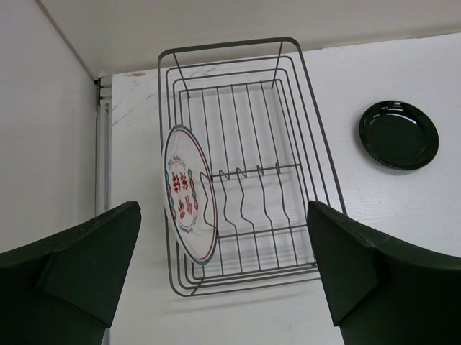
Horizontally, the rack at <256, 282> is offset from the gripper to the right.
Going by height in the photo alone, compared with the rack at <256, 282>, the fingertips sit higher.
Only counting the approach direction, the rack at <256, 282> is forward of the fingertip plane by 7 centimeters.
